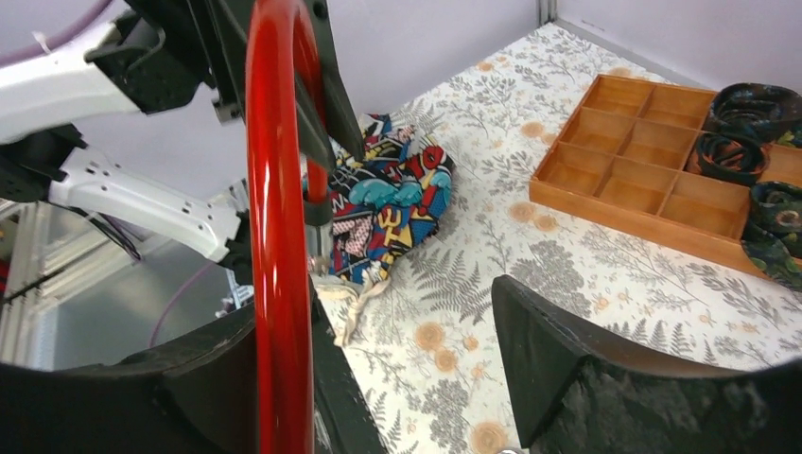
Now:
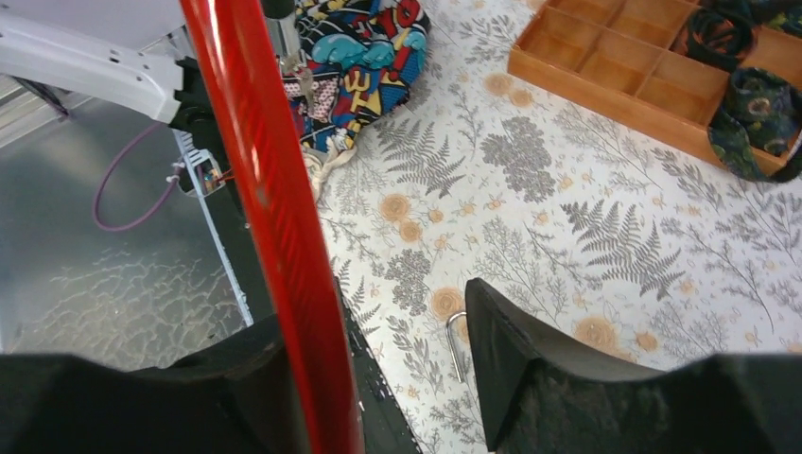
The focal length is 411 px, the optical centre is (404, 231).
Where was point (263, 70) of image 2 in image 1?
moved
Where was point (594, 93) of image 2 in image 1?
[616, 214]
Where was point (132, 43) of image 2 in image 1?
[202, 196]
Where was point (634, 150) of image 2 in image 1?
[668, 267]
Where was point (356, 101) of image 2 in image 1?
[388, 236]
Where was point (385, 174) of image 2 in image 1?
[419, 303]
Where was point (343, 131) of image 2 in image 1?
[377, 264]
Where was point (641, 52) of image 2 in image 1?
[656, 174]
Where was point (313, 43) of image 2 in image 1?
[350, 188]
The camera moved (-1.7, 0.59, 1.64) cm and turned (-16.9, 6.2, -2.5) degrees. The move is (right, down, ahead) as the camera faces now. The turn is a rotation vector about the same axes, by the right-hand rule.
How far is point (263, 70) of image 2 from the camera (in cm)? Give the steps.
Match in image 1: it moved, so can't triangulate
Depth by eye: about 6.5 cm
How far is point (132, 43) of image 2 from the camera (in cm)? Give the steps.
Match in image 1: (202, 196)
Lens distortion: small
With the camera's turn undone = (202, 196) rotated by (16.9, -6.2, 2.5) degrees = (129, 48)
Parallax in y = 48 - 43 = 5 px, too small to triangulate
Depth by eye: about 71.3 cm
